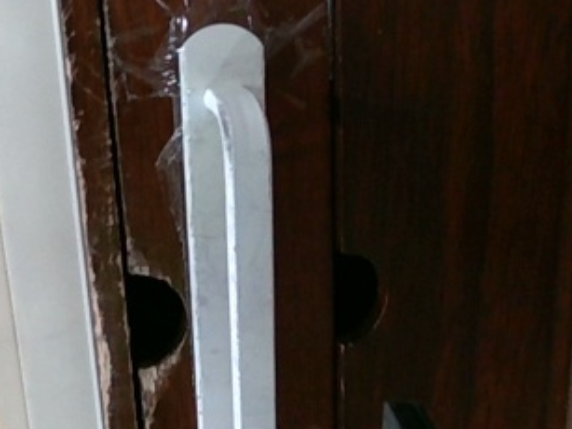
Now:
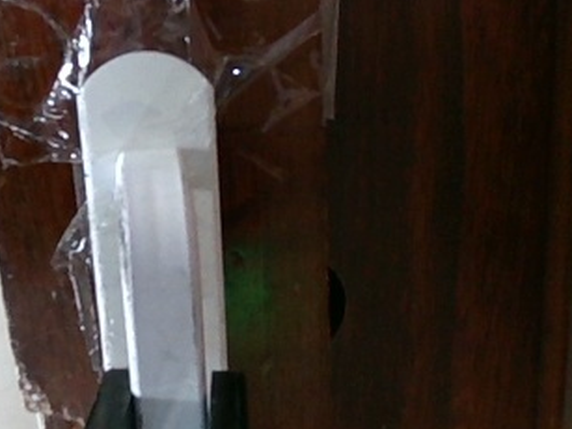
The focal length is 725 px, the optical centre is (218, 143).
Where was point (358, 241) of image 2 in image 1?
[397, 238]
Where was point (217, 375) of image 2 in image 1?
moved
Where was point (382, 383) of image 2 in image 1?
[413, 368]
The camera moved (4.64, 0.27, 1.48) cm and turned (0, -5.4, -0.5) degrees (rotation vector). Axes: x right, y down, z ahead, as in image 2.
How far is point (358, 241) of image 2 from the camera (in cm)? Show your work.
Match in image 1: (397, 238)
Lens distortion: small
With the camera's turn undone = (397, 238) rotated by (0, 5.4, 0.5) degrees = (471, 243)
Disparity in x = 471 − 358 = 113 px
Pixels from centre = 471 − 218 = 253 px
Depth = (focal length × move right − pixels from centre × move ahead) / disparity = (725 × 4.64 − 253 × 1.48) / 113 = (3364 − 374.44) / 113 = 2989.56 / 113 = 26.5 cm
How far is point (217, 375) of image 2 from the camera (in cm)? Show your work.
Match in image 1: it moved, so can't triangulate
Depth ≈ 15.0 cm
